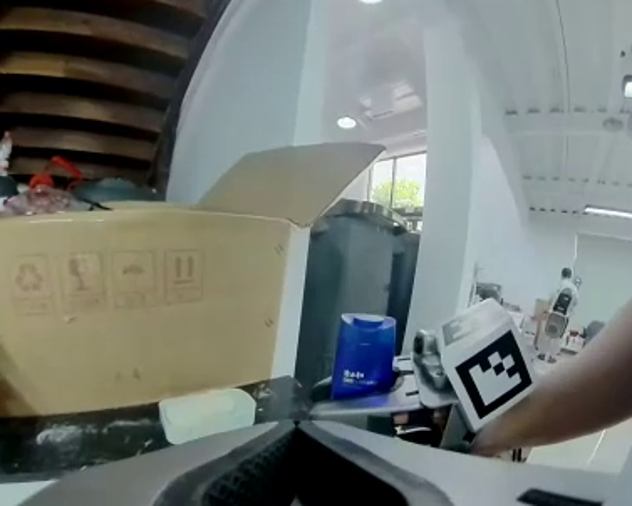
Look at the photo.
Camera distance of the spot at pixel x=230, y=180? 758 millimeters
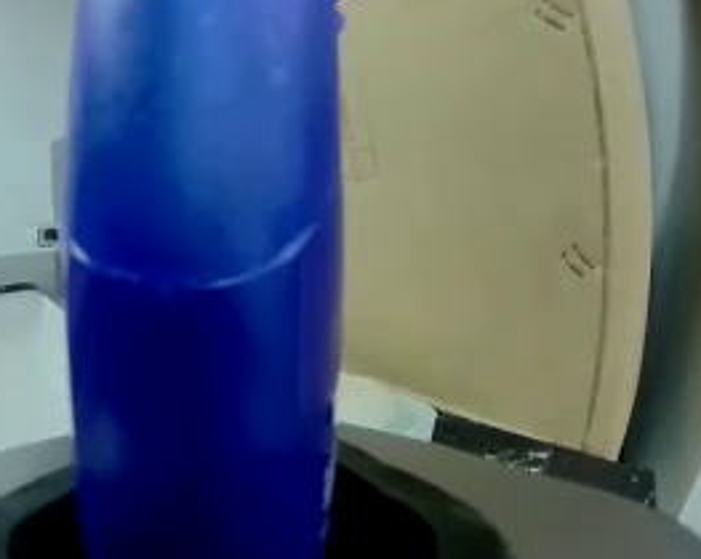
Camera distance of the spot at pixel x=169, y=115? 44 millimeters
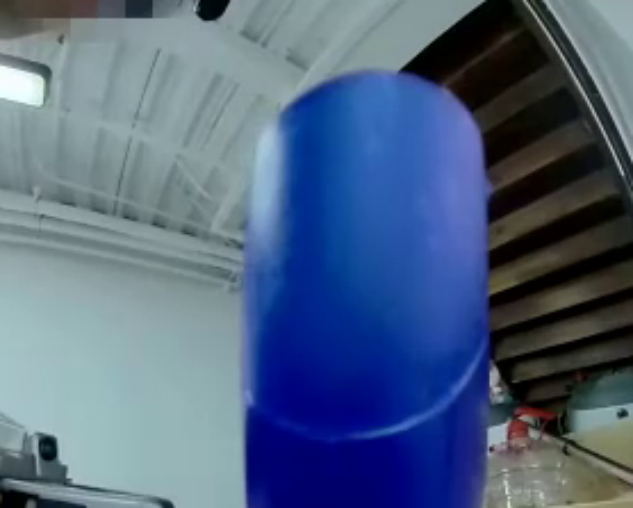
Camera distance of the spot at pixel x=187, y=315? 2670 millimeters
